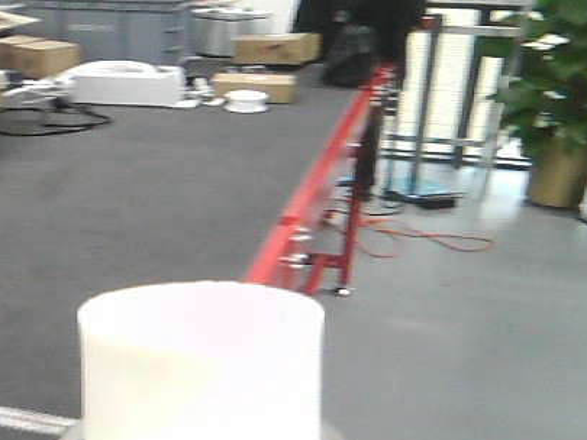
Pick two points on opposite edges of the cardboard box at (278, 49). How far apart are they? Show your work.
Actual size ≈ 32.4 cm
Opposite edges: (235, 49), (319, 49)
Size in the image = 319 − 235 = 84 px
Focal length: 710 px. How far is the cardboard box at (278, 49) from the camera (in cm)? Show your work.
Distance from the camera = focal length × actual size ÷ size in the image = 710 × 32.4 ÷ 84 = 273.9 cm
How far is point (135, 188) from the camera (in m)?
1.348
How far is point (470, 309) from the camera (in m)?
2.563
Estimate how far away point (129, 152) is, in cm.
157.7
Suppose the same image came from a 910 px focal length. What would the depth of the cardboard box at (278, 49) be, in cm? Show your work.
Distance from the camera = focal length × actual size ÷ size in the image = 910 × 32.4 ÷ 84 = 351.0 cm
